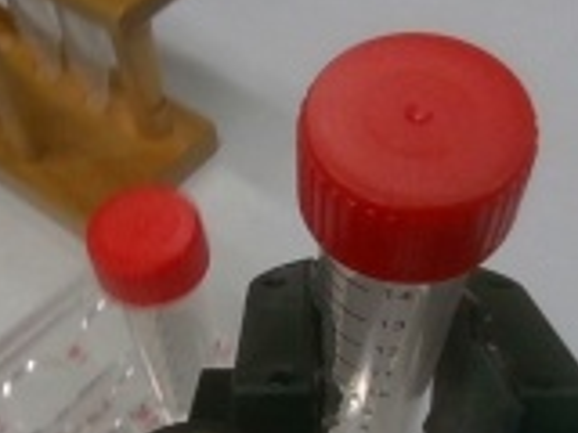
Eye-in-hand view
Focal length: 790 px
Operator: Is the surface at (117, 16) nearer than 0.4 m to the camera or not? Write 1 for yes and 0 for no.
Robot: 1
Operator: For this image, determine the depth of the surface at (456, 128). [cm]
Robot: 5.9 cm
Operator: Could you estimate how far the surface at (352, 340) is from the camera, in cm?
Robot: 8.0 cm
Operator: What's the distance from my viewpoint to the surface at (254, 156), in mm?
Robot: 324 mm
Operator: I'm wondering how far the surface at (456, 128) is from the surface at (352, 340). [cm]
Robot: 2.9 cm
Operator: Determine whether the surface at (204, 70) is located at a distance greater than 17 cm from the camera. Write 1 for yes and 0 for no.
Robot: 1
